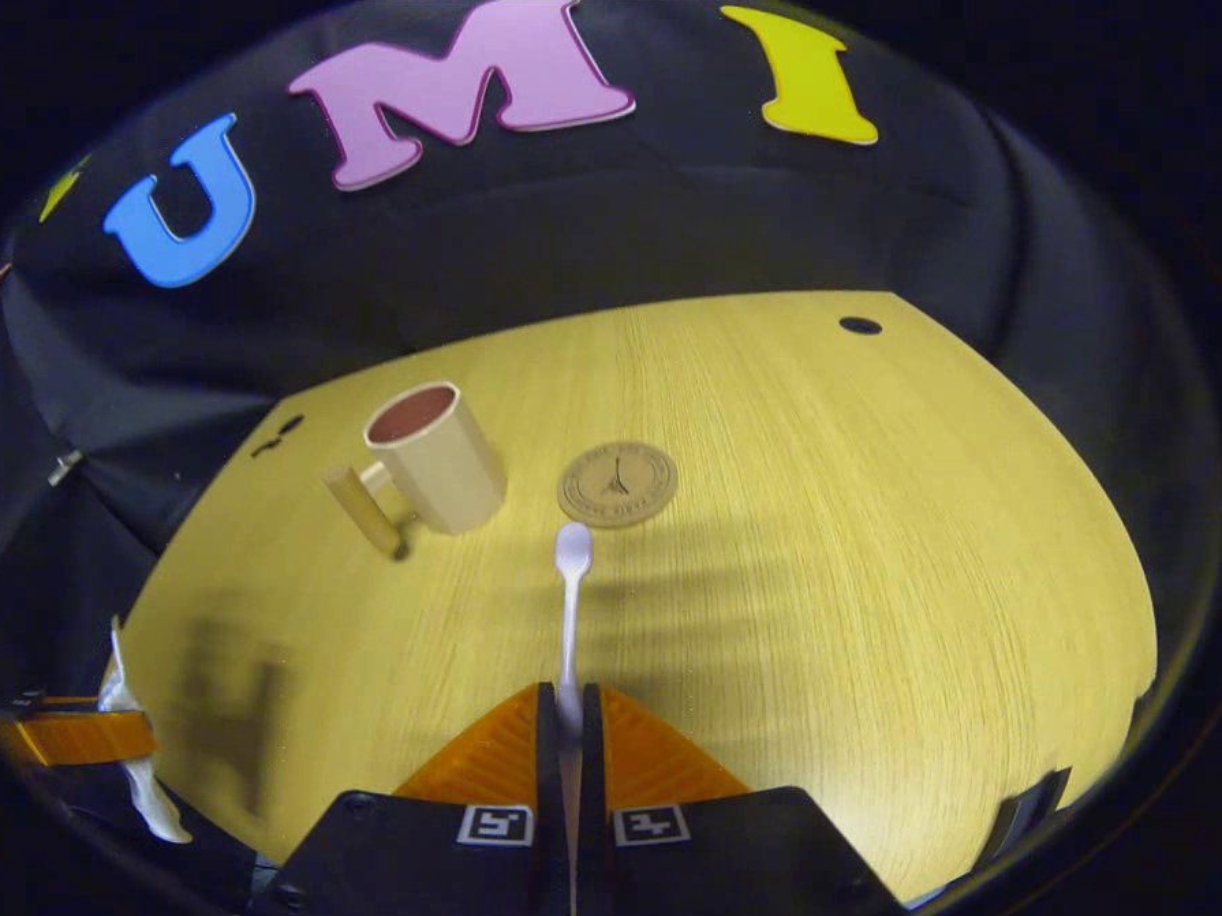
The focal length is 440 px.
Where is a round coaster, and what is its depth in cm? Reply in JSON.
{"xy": [620, 479], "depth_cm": 32.6}
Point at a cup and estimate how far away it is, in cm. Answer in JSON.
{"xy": [437, 459], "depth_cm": 28.5}
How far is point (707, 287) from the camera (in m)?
0.505
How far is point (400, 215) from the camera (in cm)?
39.9
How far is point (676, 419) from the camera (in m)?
0.361
